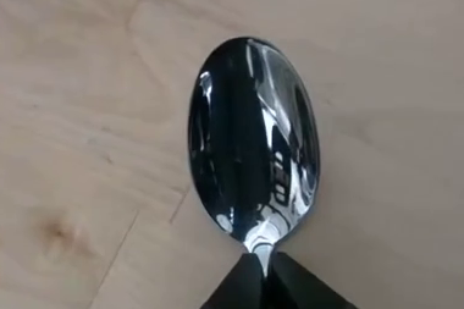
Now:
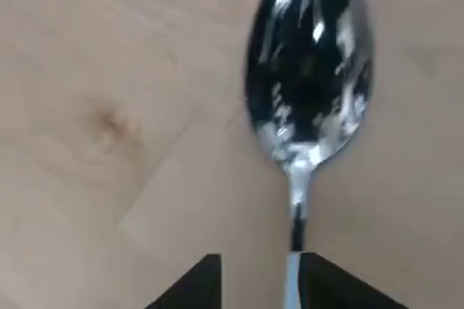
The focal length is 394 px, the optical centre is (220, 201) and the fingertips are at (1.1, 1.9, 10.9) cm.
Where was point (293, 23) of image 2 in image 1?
[222, 109]
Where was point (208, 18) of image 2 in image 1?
[140, 119]
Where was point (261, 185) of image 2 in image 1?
[218, 272]
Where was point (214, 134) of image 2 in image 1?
[160, 229]
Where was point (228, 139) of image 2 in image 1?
[176, 232]
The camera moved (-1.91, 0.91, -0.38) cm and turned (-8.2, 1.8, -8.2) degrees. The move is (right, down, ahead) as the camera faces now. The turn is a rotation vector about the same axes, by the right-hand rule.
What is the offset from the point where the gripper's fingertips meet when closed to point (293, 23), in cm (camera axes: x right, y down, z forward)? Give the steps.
Same point in image 1: (222, 109)
Lens distortion: small
With the camera's turn undone = (222, 109) rotated by (8.2, -1.8, 8.2) degrees = (227, 48)
Shift in x = 227 - 293 = -66 px
Pixels from centre = 227 - 220 = 7 px
Depth = (focal length * move right - pixels from centre * move ahead) / shift = (394 * (-1.91) - 7 * (-0.38)) / (-66) = (-752.54 - (-2.66)) / (-66) = -749.88 / (-66) = 11.4 cm
Right of the camera = (x - centre x) * depth / focal length = (293 - 220) * 11.4 / 394 = 2.1 cm
Down from the camera = (y - centre y) * depth / focal length = (23 - 201) * 11.4 / 394 = -5.2 cm
Offset = (right, down, depth) - fingertips = (2.1, -5.2, 11.4) - (1.1, 1.9, 10.9) = (1.0, -7.1, 0.5) cm
Would the fingertips close on that exact spot? no
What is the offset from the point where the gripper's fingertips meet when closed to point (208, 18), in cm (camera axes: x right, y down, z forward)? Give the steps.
Same point in image 1: (140, 119)
Lens distortion: small
With the camera's turn undone = (140, 119) rotated by (8.2, -1.8, 8.2) degrees = (141, 45)
Shift in x = 141 - 208 = -67 px
Pixels from centre = 141 - 220 = -79 px
Depth = (focal length * move right - pixels from centre * move ahead) / shift = (394 * (-1.91) - (-79) * (-0.38)) / (-67) = (-752.54 - 30.02) / (-67) = -782.56 / (-67) = 11.7 cm
Right of the camera = (x - centre x) * depth / focal length = (208 - 220) * 11.7 / 394 = -0.4 cm
Down from the camera = (y - centre y) * depth / focal length = (18 - 201) * 11.7 / 394 = -5.4 cm
Offset = (right, down, depth) - fingertips = (-0.4, -5.4, 11.7) - (1.1, 1.9, 10.9) = (-1.5, -7.3, 0.8) cm
Would the fingertips close on that exact spot? no
